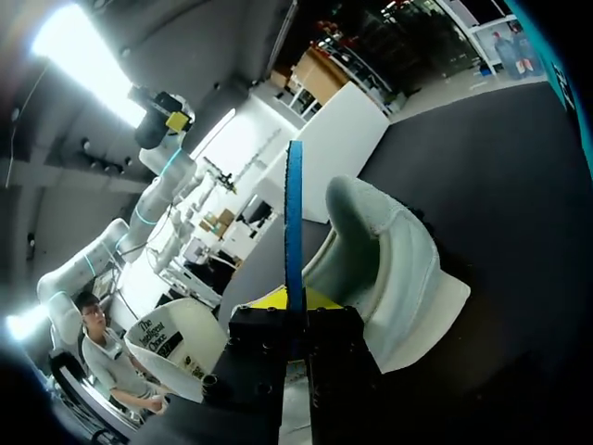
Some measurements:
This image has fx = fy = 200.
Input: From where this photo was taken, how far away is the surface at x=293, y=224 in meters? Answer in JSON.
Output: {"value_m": 0.09}
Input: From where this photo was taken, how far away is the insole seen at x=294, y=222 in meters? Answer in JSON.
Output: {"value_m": 0.09}
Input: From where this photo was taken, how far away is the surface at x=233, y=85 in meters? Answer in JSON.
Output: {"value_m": 4.12}
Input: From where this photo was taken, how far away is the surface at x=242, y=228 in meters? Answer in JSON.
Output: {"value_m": 3.68}
